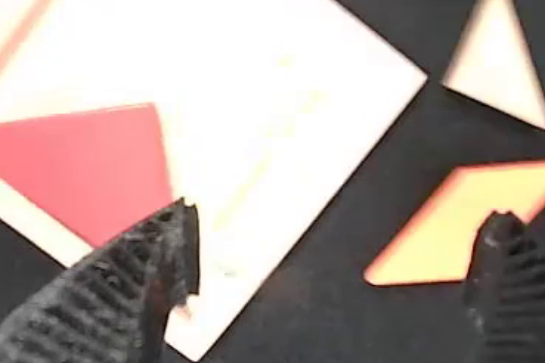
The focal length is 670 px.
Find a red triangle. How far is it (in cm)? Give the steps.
Position in the image: (71, 166)
Opposite edges: (53, 116), (66, 227)
Apparent span = √((66 - 53)² + (227 - 116)²) = 112 px
True span ≈ 3.8 cm
Depth = focal length × true span / apparent span = 670 × 3.8 / 112 = 22.7 cm
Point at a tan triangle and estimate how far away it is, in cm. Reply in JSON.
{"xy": [498, 59], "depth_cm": 22.2}
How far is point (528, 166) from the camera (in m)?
0.227
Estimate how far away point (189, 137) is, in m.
0.223
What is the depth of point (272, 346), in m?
0.236
